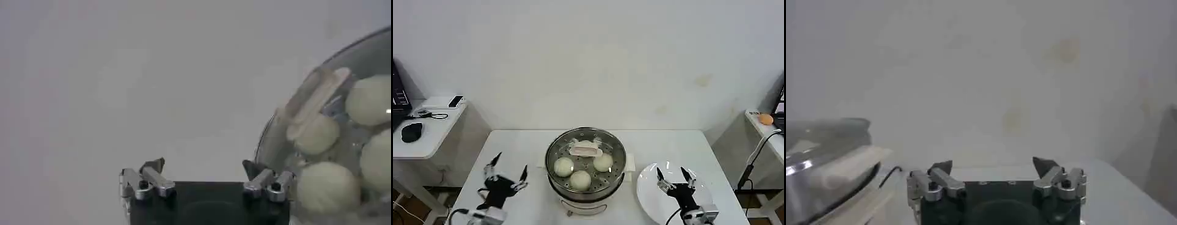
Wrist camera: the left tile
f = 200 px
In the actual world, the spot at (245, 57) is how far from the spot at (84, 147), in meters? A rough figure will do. 0.56 m
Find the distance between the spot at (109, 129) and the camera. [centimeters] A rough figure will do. 60 cm
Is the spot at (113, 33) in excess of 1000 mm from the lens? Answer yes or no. no
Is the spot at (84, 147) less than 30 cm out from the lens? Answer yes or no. no
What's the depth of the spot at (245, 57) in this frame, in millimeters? 605 mm
